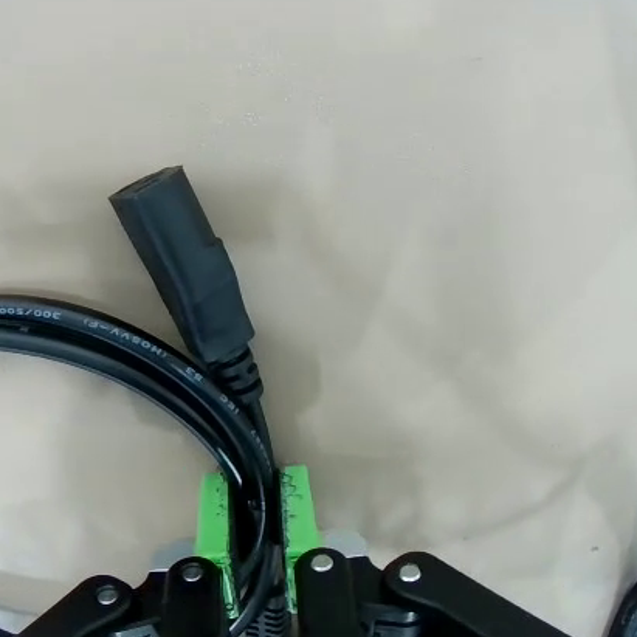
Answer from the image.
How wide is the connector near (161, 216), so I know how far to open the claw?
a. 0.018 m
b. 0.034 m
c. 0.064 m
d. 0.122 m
a
